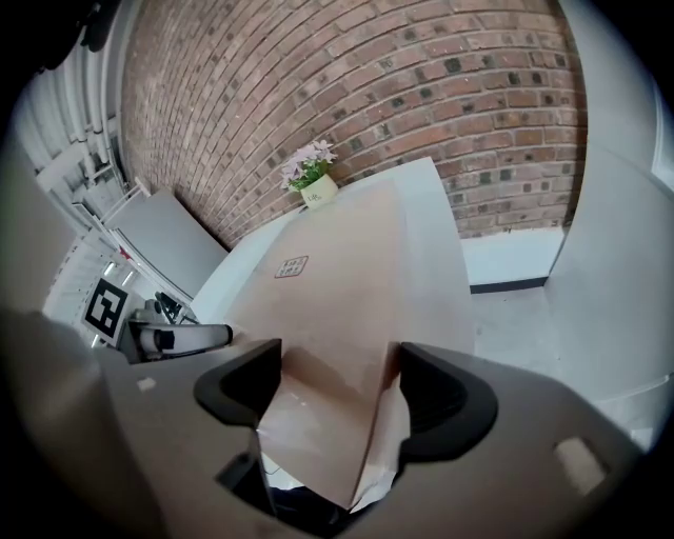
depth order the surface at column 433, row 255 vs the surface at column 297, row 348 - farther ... The surface at column 433, row 255.
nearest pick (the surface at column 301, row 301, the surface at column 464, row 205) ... The surface at column 301, row 301.
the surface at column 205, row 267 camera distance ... 40.9 in.
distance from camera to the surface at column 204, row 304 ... 21.9 in.
